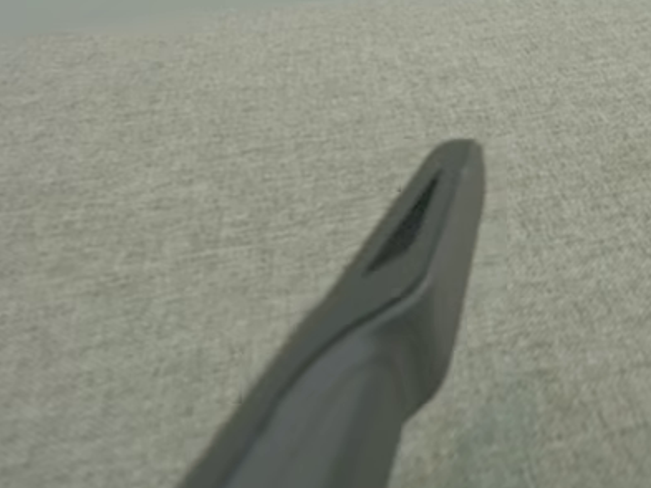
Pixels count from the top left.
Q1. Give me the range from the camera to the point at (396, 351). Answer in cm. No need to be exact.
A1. It's about 8 cm away.

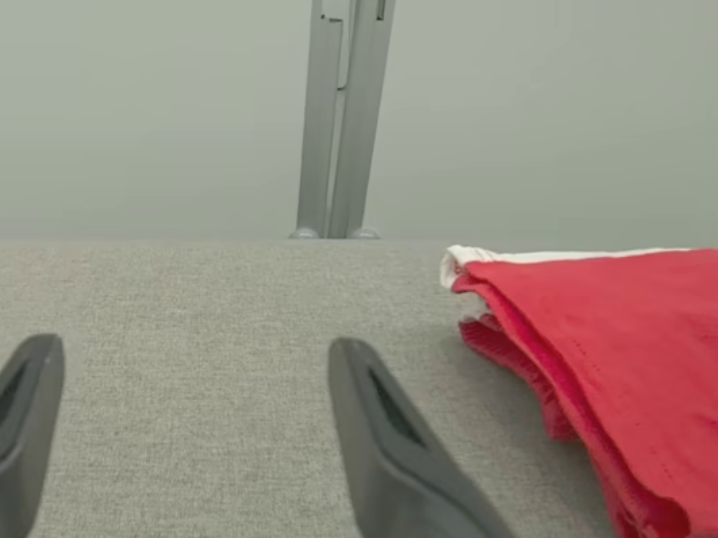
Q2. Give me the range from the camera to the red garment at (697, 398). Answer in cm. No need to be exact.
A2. It's about 26 cm away.

